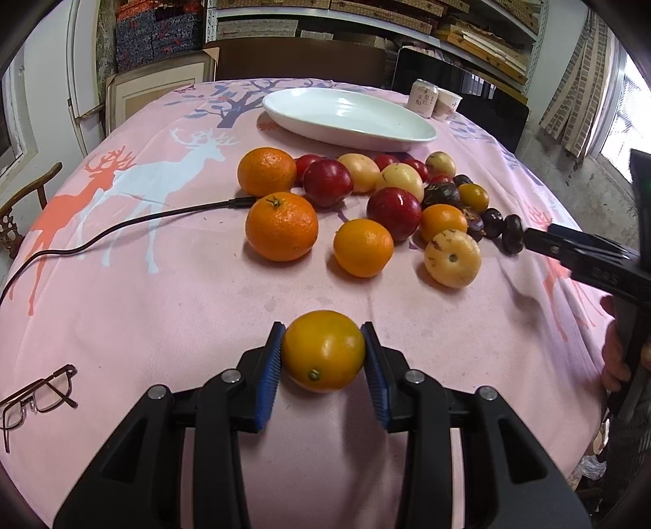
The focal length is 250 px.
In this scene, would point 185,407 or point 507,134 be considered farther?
point 507,134

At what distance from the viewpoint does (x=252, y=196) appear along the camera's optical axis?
0.186m

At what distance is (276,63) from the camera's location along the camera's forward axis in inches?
34.30

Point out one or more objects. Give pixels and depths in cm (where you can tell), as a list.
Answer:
- pink deer-print tablecloth (162,309): 12.4 cm
- white oval plate (349,116): 35.7 cm
- small orange citrus fruit (323,349): 9.1 cm
- black cable (156,215)

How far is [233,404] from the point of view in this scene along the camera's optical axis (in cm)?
6.5

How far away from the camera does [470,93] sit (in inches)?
74.44

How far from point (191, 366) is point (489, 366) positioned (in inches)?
6.94

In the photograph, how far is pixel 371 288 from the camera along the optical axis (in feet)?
0.514

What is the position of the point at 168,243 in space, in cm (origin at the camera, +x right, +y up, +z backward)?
(-10.9, 1.7, -15.4)

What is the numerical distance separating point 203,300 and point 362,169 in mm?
166

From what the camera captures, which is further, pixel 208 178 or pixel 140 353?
pixel 208 178

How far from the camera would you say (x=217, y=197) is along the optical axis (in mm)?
191

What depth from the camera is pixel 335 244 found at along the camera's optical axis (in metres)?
0.151

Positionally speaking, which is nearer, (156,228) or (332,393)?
(332,393)

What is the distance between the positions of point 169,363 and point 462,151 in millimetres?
497

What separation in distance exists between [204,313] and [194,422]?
7.6 centimetres

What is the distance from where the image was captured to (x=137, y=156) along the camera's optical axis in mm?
217

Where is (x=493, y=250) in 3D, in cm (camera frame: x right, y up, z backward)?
(16.8, 1.8, -20.4)
